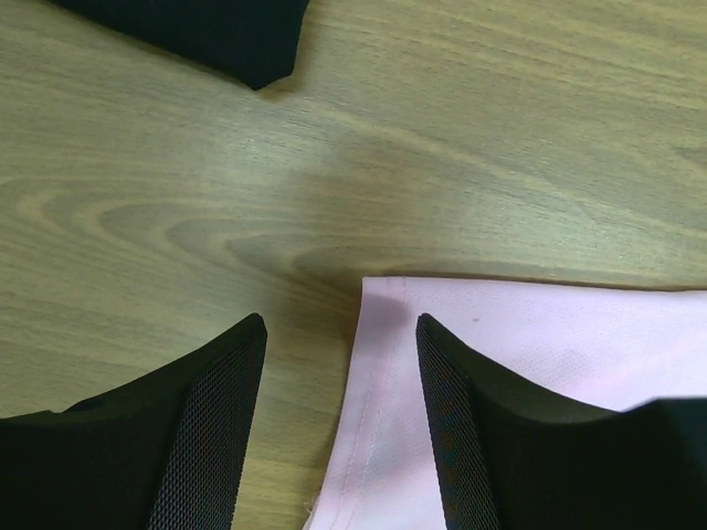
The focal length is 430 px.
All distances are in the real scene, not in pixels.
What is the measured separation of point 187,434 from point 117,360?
0.381ft

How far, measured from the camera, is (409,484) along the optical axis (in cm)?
19.2

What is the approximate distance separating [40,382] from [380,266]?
149 mm

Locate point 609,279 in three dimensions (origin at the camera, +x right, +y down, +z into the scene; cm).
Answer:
(10.5, 0.4, 17.9)

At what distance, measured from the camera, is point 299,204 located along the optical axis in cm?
16.9

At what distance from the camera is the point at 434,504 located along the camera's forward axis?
194mm

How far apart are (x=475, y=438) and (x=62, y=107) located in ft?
0.587

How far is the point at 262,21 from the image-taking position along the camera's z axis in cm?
13.5

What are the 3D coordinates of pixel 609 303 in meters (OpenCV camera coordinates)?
(0.106, 0.013, 0.181)

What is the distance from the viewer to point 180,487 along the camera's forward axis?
78 mm

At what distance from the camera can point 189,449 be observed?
82mm

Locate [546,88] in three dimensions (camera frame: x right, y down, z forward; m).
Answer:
(0.073, -0.070, 0.165)

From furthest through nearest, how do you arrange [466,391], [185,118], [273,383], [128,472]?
[273,383], [185,118], [466,391], [128,472]

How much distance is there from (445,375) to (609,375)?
126 millimetres

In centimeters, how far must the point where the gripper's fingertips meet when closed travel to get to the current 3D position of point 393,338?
3.9

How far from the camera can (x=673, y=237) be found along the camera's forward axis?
0.581 ft

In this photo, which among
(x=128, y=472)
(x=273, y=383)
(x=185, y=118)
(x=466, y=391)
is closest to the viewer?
(x=128, y=472)

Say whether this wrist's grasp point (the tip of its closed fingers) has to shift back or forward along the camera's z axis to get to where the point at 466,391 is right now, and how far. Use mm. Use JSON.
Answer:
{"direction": "back", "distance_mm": 66}

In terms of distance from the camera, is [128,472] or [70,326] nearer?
[128,472]

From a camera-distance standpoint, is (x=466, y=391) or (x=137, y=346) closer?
(x=466, y=391)

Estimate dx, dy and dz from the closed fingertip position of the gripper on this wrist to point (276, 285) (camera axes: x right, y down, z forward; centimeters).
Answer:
(-2.6, -1.1, 2.4)

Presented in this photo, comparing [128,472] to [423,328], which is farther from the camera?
[423,328]

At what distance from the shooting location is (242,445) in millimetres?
119

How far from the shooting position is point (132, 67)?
157mm

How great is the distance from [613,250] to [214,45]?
16.9cm

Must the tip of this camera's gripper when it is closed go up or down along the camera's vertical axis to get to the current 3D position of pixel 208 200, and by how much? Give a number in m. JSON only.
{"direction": "up", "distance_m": 0.044}
